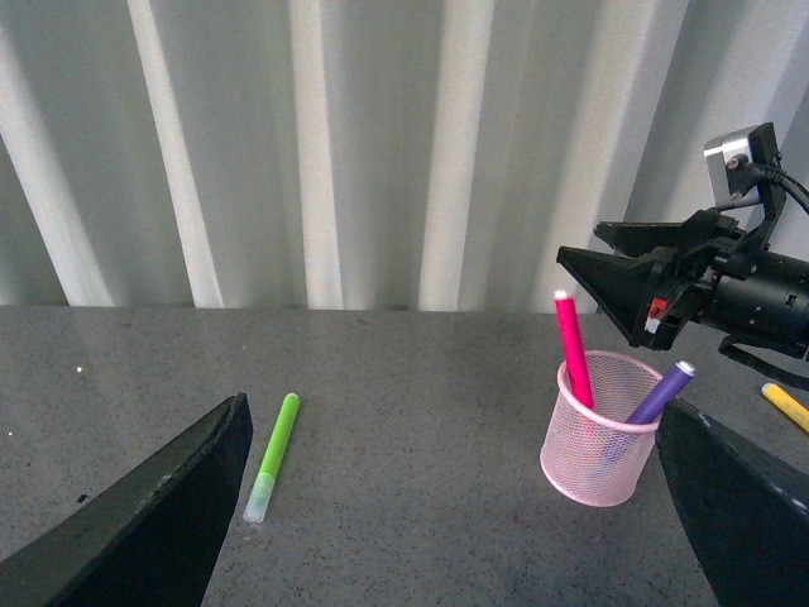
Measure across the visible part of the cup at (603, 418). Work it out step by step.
Real size ≈ 12.7 cm
Edges: (585, 504), (617, 353)
Apparent size = sqrt((617 - 585)^2 + (504 - 353)^2) = 154 px
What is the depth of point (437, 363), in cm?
56.9
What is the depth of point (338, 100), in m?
0.509
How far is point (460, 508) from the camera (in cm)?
40.1
